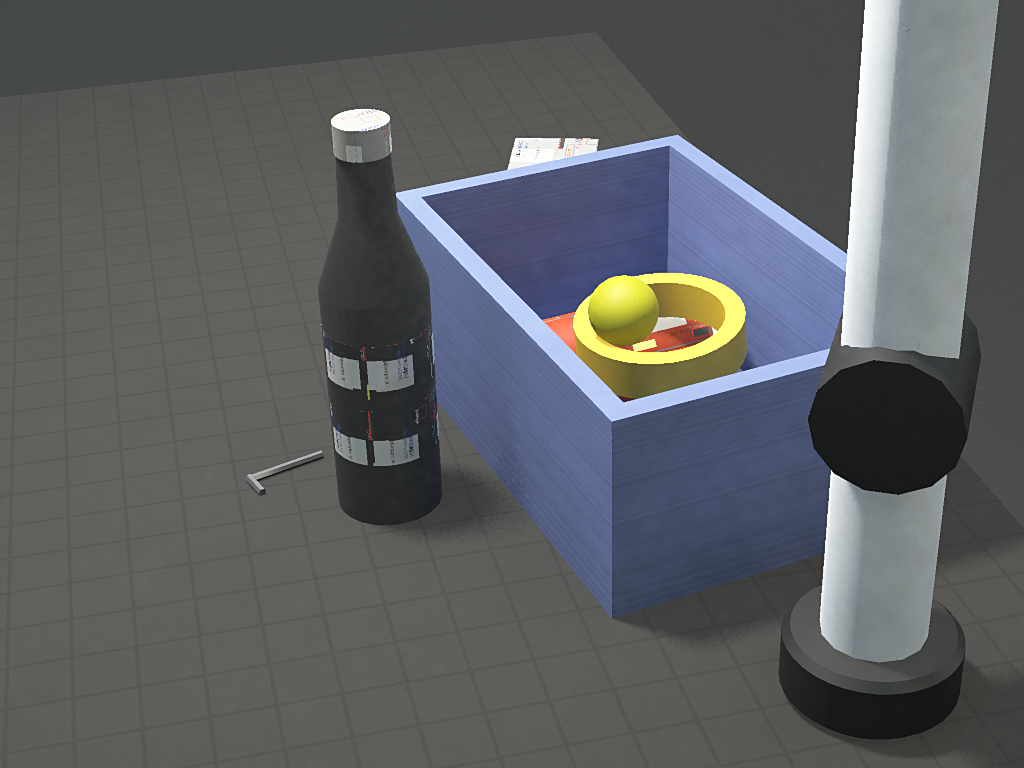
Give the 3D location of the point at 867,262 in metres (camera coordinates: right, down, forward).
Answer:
(0.146, -0.050, 0.706)

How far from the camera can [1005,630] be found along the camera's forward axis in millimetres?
871

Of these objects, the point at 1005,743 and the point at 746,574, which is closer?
the point at 1005,743

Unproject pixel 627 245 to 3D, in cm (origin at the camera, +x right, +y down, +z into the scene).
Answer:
(7.7, -9.2, 114.2)

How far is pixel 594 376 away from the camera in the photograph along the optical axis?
34.08 inches

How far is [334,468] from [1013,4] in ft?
10.45

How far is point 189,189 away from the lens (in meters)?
1.38

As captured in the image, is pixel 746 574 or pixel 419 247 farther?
pixel 419 247

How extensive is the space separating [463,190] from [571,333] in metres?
0.12

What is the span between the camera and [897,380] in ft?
2.33

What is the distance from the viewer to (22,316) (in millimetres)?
1198

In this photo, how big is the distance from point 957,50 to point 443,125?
86.4cm

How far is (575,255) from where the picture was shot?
1128mm

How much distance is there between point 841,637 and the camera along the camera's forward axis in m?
0.80

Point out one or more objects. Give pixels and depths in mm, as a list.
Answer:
- bottle [377, 337]: 906 mm
- hex key [280, 469]: 1015 mm

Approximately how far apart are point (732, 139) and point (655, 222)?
6.955 ft

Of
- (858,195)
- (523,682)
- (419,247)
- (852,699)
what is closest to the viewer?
(858,195)

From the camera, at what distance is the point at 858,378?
0.72m
